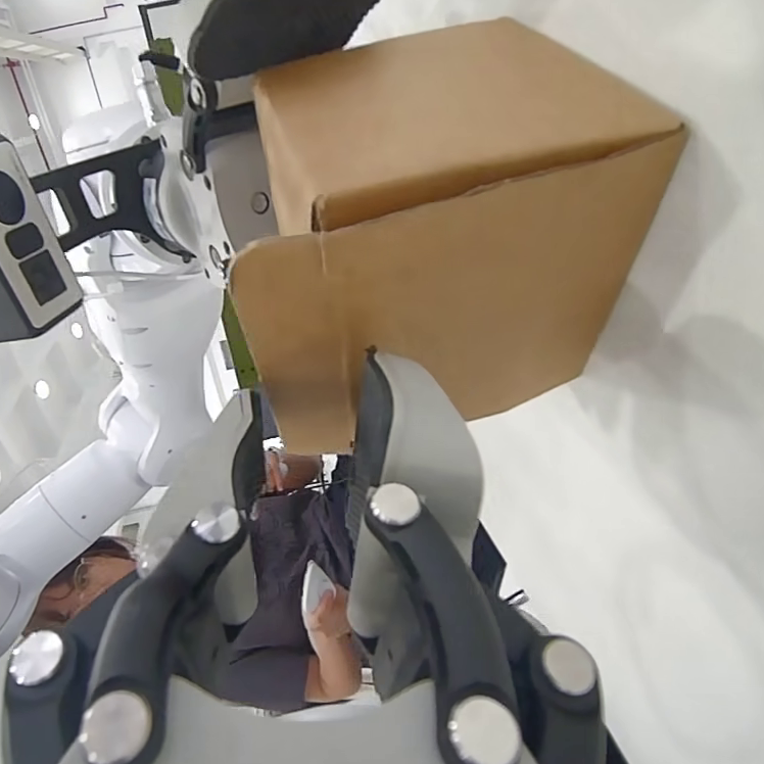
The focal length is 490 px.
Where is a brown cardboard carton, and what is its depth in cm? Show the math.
Location: (470, 188)
Edge pixels: (230, 277), (672, 171)
Span in pixels = √((672 − 230)² + (277 − 171)²) = 455 px
Physical span ≈ 9.8 cm
Depth = focal length × physical span / span in pixels = 490 × 9.8 / 455 = 10.6 cm
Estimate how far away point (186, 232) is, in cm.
22.7
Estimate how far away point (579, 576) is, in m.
0.188
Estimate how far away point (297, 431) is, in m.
0.129
